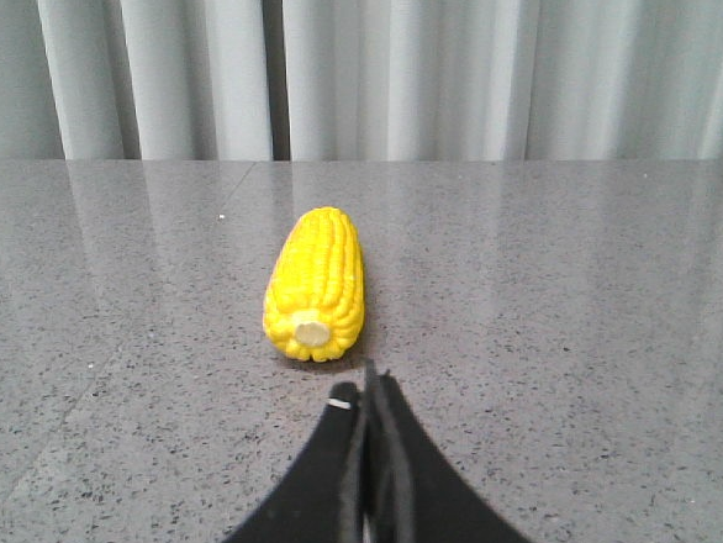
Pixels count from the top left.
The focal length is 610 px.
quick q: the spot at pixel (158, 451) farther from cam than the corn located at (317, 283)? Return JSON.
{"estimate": false}
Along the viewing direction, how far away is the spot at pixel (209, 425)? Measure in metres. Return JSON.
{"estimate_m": 0.267}
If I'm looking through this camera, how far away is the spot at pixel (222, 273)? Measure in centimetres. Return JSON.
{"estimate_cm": 41.4}
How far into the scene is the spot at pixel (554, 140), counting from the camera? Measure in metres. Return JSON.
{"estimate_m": 0.710}
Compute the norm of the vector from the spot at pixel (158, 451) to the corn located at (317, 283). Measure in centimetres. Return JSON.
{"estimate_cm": 10.2}
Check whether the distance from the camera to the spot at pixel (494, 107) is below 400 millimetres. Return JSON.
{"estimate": false}
